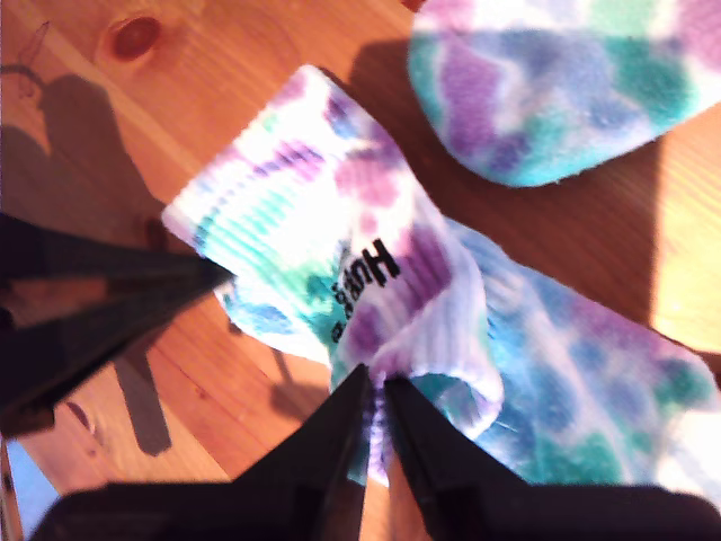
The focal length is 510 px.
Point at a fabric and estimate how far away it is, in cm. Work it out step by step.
Pixel: (311, 205)
Opposite edges: (219, 155), (653, 482)
Span in pixels = sqrt((653 - 219)**2 + (482 - 155)**2) = 543 px
Actual span ~ 16.8 cm
Depth = focal length * actual span / span in pixels = 510 * 16.8 / 543 = 15.8 cm
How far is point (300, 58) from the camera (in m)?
0.19
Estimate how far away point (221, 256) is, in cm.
18.1
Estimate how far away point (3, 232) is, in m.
0.15
